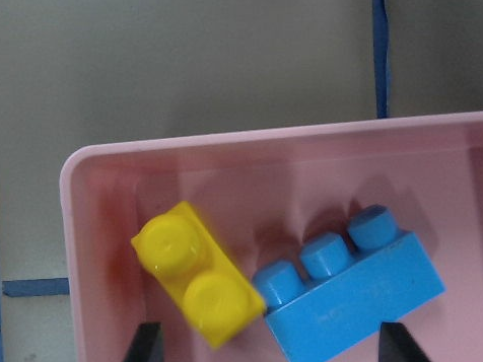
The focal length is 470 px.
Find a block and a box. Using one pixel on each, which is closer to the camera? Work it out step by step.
Block: pixel (365, 285), depth ~ 25.7 cm
Box: pixel (470, 181), depth ~ 29.5 cm
Comparison: 25.7 < 29.5
Closer to the camera: block
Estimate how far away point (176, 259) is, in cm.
22.8
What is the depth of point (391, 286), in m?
0.257
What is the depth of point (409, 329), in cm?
29.3
